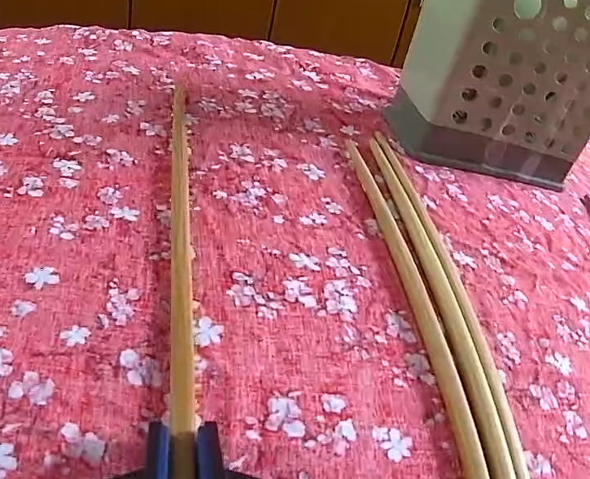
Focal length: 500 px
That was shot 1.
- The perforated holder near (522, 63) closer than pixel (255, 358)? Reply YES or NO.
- NO
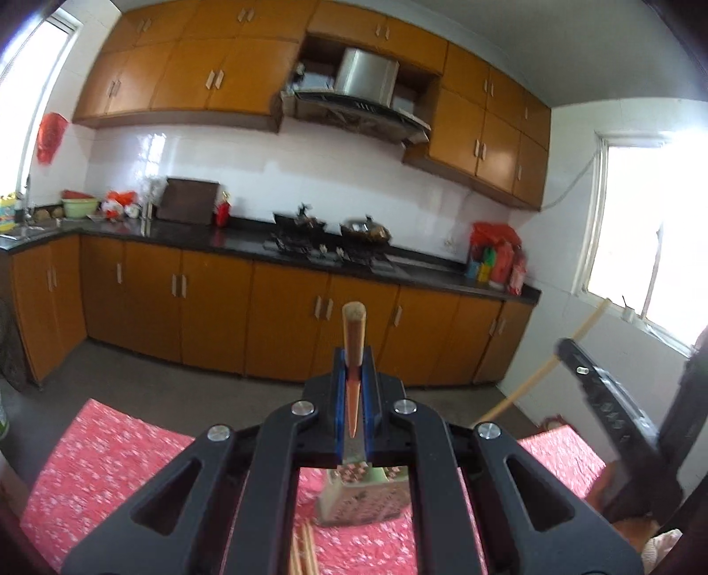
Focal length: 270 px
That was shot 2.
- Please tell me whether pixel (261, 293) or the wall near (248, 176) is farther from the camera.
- the wall near (248, 176)
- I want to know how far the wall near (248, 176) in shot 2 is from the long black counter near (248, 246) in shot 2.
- about 60.0 cm
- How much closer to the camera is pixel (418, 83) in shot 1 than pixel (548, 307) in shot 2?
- 129.7 cm
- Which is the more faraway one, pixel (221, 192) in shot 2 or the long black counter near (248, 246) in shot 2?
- pixel (221, 192) in shot 2
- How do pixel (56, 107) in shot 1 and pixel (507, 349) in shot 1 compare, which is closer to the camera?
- pixel (507, 349) in shot 1
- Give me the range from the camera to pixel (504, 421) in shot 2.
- about 147.5 cm
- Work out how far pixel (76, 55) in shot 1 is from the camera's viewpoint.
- about 27.3 cm
